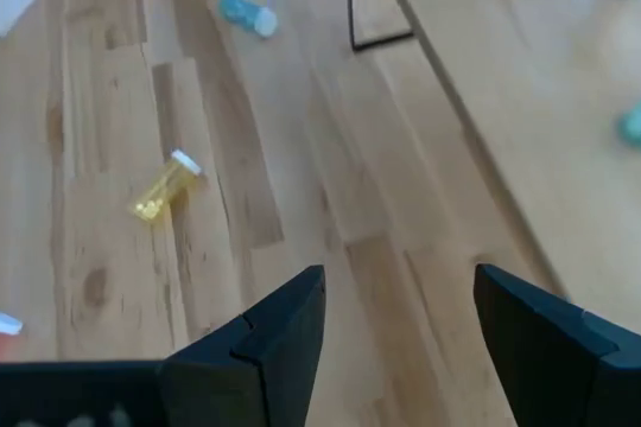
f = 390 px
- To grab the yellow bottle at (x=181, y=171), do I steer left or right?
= left
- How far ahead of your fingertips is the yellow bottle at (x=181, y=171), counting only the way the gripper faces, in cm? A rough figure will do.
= 22
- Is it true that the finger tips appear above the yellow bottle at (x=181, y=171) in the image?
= no
